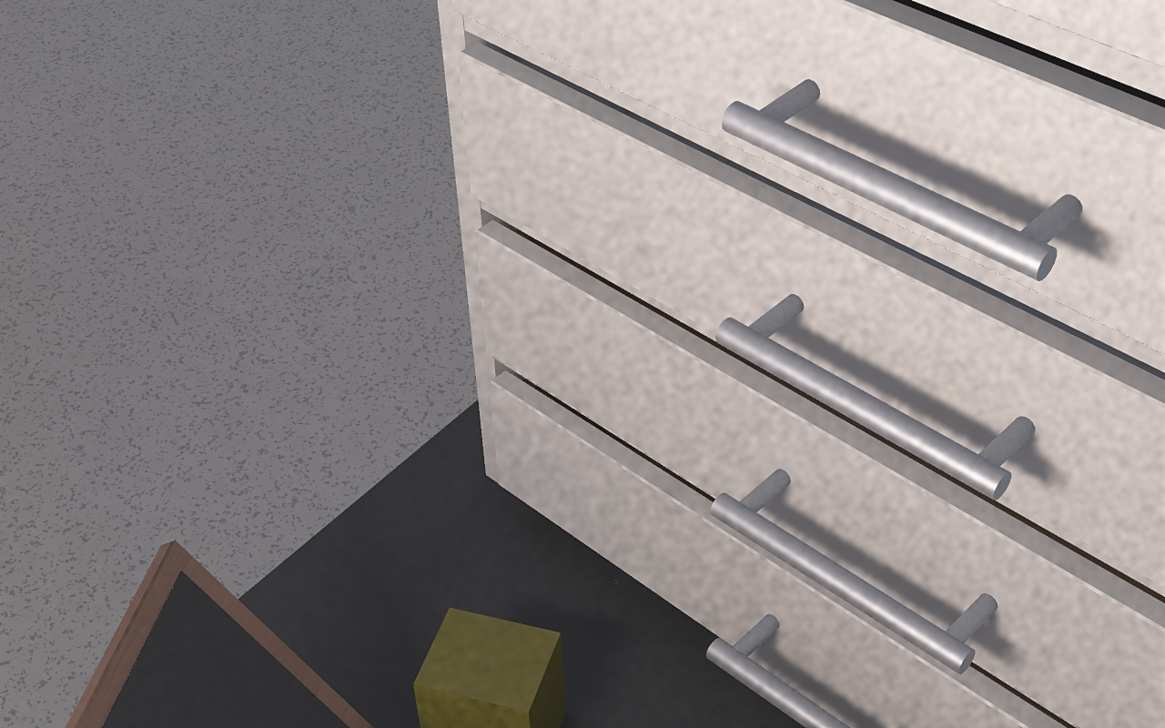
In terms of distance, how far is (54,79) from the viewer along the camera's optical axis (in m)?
2.873

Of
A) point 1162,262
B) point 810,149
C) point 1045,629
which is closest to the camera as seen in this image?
point 1162,262

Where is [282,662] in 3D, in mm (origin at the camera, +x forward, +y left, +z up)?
(666, 122, -121)

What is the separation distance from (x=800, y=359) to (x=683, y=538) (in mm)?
198

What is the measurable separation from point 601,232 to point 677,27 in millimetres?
121

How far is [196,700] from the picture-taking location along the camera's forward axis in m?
0.621

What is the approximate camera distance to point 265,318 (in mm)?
2370

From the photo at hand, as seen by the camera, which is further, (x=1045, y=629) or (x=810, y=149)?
(x=1045, y=629)

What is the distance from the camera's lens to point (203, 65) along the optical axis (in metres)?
2.894

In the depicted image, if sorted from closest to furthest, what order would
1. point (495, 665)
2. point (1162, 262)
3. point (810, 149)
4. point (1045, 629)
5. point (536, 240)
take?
point (1162, 262) < point (810, 149) < point (1045, 629) < point (495, 665) < point (536, 240)

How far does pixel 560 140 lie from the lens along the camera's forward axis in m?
0.676

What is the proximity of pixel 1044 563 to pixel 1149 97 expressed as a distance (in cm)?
17.9

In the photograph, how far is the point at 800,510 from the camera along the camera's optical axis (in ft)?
2.264

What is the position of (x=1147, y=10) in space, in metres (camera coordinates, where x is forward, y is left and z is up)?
(0.453, -0.156, 0.098)

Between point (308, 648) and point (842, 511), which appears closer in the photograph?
point (842, 511)

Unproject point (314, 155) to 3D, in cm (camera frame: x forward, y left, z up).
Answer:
(267.4, 43.8, 34.1)

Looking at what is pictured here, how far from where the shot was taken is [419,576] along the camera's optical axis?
33.42 inches

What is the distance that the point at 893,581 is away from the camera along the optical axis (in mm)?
670

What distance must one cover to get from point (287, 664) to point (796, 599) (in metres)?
0.224

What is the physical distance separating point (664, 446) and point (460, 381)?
1530mm

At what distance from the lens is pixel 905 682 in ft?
2.298

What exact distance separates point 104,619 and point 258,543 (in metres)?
0.204

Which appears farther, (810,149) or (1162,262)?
(810,149)
